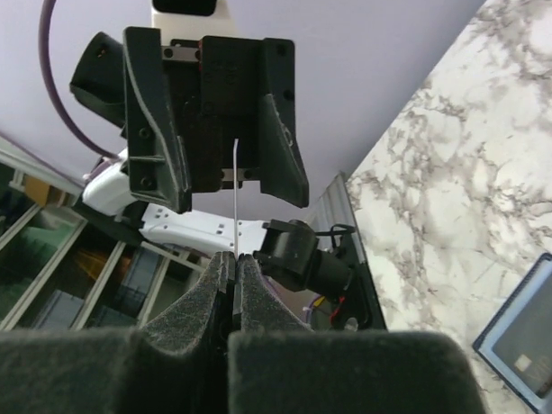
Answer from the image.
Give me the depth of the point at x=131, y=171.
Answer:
About 23.2 centimetres.
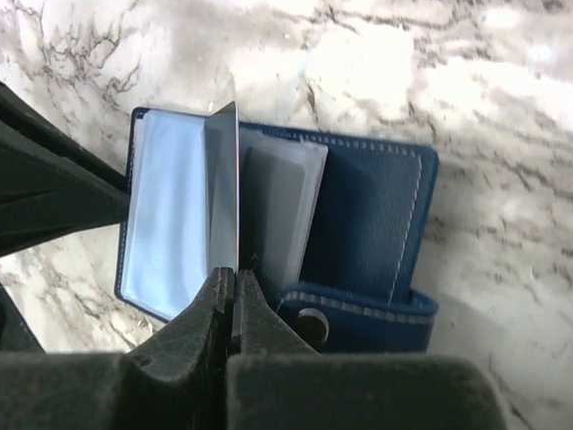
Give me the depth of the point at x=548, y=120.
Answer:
About 12.3 centimetres.
